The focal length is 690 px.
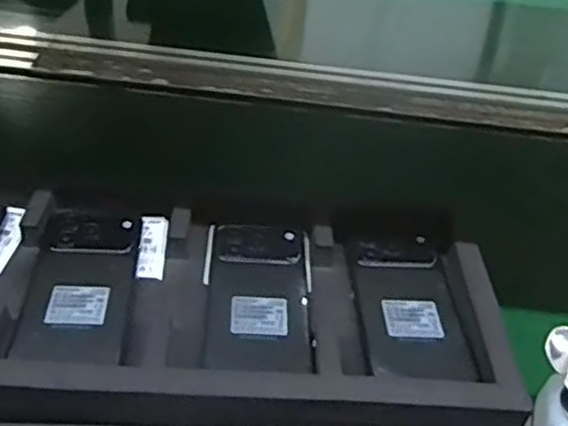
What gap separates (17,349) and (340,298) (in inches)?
9.18

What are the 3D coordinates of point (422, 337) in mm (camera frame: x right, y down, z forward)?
(99, 89, 500)

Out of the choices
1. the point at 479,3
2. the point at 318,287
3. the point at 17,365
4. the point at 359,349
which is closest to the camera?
the point at 17,365

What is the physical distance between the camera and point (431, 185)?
0.895m

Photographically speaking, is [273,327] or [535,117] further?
[535,117]

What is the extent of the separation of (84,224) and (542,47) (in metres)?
2.104

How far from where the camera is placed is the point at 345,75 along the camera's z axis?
0.981 meters

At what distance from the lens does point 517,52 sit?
7.848 feet

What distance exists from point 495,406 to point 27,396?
305 mm

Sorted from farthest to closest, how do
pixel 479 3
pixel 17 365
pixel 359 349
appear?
pixel 479 3 > pixel 359 349 > pixel 17 365

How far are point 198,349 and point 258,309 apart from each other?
5.6cm

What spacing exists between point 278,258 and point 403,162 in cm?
38.4

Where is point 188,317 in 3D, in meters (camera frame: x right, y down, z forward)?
(-0.069, 0.076, 0.500)

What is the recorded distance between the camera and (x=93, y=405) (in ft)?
1.507

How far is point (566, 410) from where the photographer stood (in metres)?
0.473

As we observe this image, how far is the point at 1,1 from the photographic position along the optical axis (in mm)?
1411

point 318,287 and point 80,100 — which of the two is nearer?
point 318,287

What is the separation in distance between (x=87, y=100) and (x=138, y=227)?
1.267 ft

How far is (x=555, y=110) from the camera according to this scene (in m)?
0.936

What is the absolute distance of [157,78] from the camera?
90.7 cm

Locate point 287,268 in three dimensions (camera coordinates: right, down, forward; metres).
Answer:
(0.003, 0.044, 0.548)

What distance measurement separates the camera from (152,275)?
1.765 feet

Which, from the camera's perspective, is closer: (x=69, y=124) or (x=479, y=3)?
(x=69, y=124)
